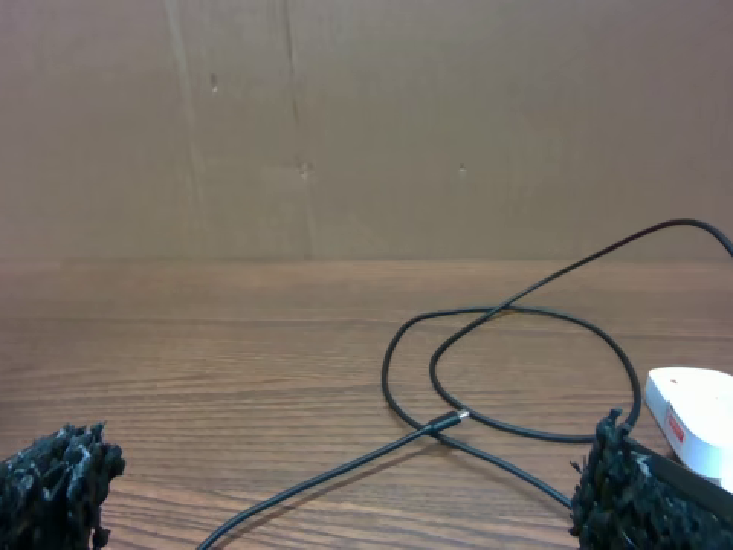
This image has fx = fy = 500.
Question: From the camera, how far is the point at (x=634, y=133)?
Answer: around 21.7in

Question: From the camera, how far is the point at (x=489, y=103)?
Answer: around 22.0in

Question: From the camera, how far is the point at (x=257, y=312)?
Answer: around 21.1in

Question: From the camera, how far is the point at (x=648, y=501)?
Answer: around 3.0in

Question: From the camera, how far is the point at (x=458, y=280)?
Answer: around 22.7in

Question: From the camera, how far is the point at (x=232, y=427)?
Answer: around 14.8in

